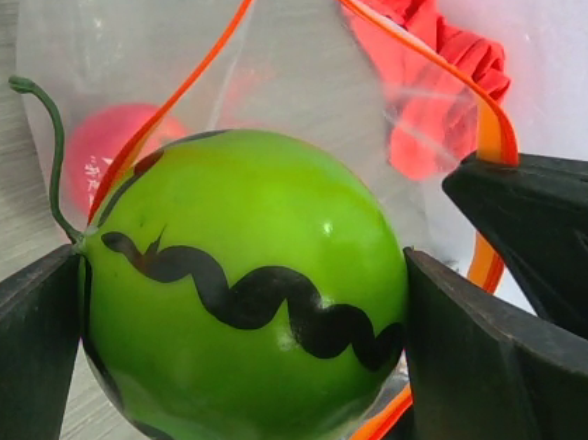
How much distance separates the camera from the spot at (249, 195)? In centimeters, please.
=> Approx. 11.0 centimeters
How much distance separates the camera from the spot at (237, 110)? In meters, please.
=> Approx. 0.475 meters
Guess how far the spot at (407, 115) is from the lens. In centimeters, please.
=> Approx. 70.4 centimeters
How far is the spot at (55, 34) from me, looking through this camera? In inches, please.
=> Approx. 13.3 inches
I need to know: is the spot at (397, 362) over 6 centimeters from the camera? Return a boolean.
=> True
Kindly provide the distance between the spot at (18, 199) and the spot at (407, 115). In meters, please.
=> Approx. 0.507 meters
